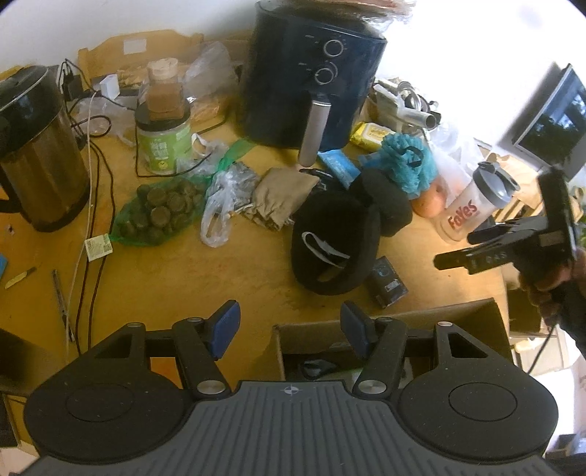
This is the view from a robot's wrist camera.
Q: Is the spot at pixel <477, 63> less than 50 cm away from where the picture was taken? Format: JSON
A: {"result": false}
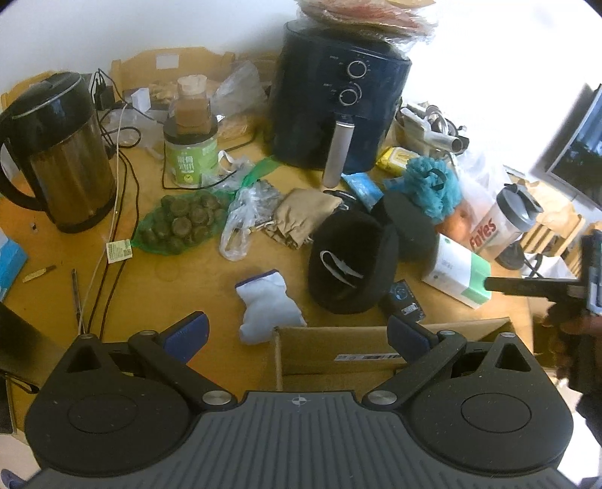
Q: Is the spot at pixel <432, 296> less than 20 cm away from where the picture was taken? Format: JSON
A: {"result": false}
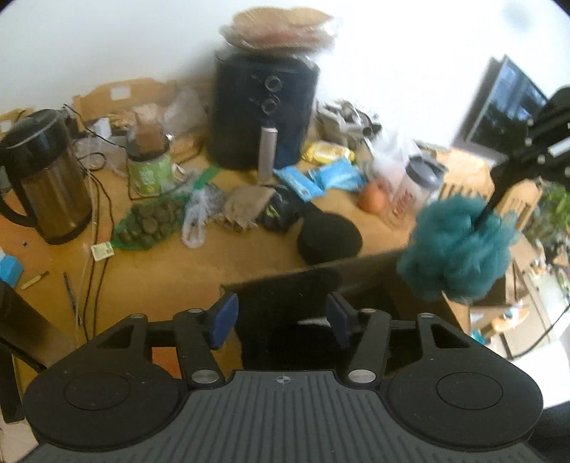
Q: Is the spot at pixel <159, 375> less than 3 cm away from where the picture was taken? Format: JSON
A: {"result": false}
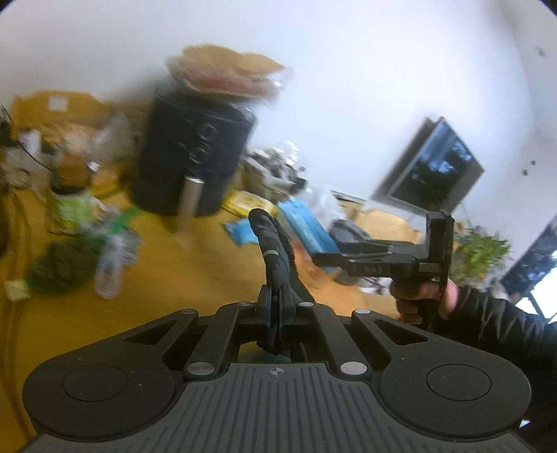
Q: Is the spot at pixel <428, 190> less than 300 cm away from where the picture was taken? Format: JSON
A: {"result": true}
